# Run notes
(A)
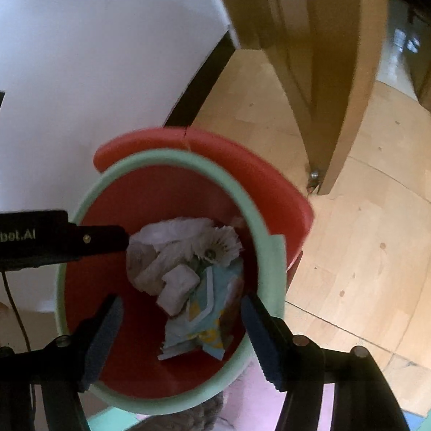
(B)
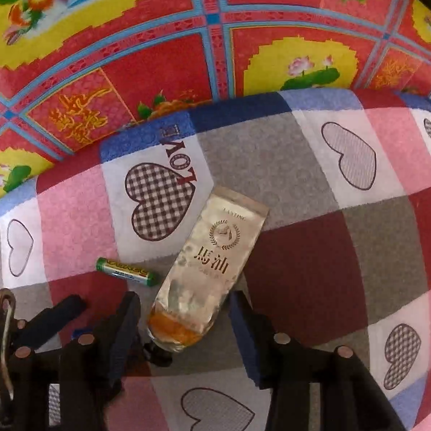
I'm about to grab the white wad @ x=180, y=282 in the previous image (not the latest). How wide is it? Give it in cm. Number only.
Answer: 4.7
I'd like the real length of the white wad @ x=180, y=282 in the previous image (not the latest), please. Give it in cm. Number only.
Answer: 7.8
